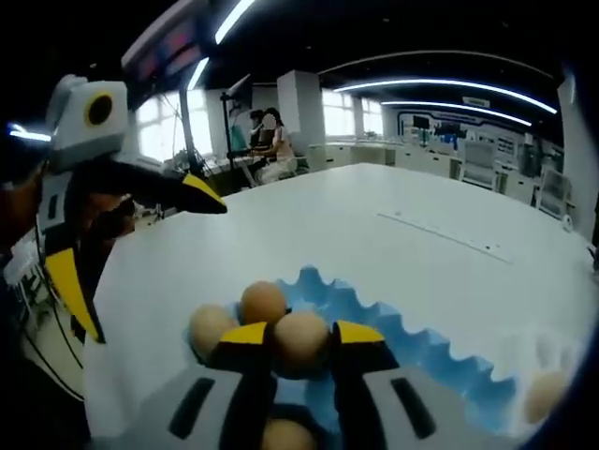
What depth does the camera see the egg tray @ (421, 352) at?
0.101 metres
What depth does the camera see point (314, 255) at?
0.275 metres
What depth does the camera see point (309, 261) at?
0.264 metres
What depth does the camera see point (255, 103) at?
3.915 metres
What depth does the camera see point (220, 267) at?
0.266 metres
